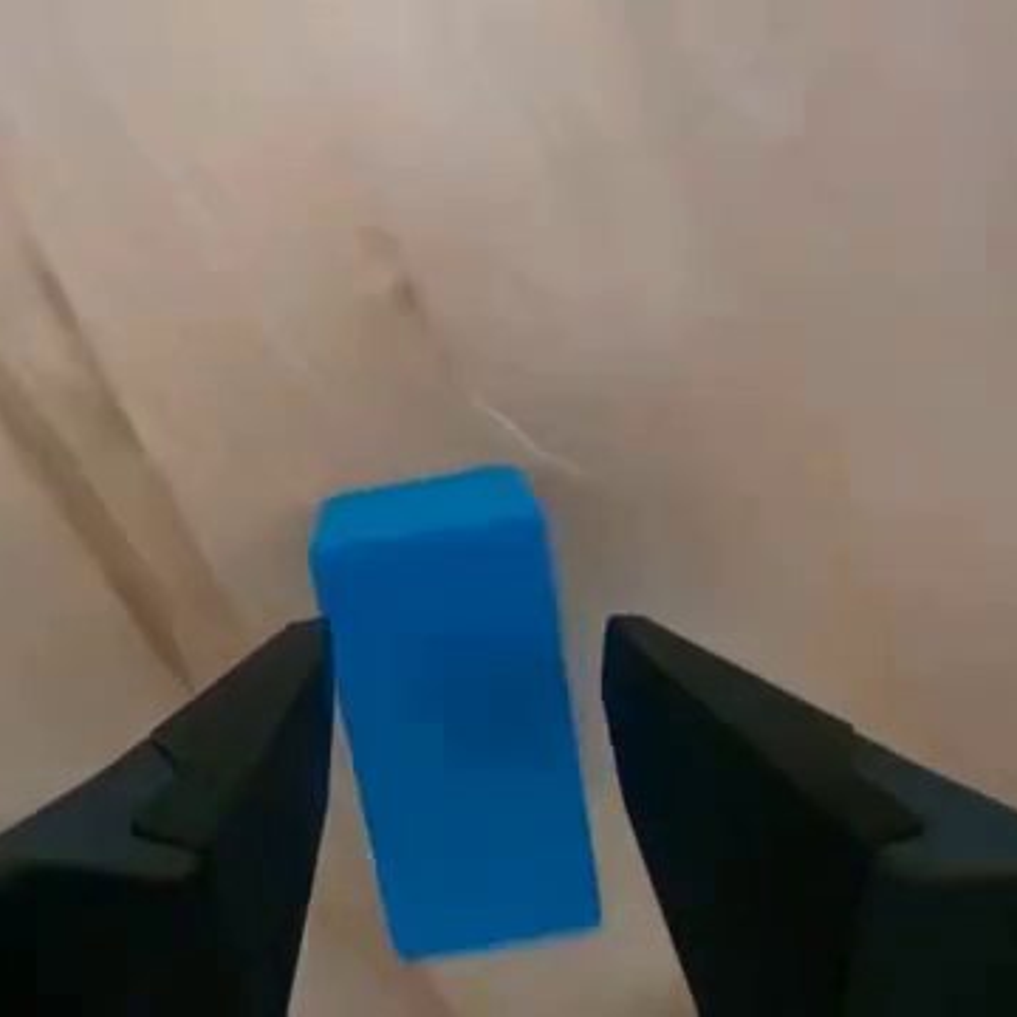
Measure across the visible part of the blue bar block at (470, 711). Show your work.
True span ≈ 2.8 cm
Opposite edges: (350, 732), (570, 694)
Span in the image = sqrt((570 - 350)^2 + (732 - 694)^2) = 223 px
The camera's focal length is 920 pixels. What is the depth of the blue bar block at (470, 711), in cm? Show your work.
Depth = focal length * true span / span in the image = 920 * 2.8 / 223 = 11.6 cm
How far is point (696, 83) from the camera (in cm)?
13.0
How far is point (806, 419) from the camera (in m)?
0.142
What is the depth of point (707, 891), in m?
0.081
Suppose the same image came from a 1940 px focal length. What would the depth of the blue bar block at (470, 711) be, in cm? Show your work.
Depth = focal length * true span / span in the image = 1940 * 2.8 / 223 = 24.4 cm
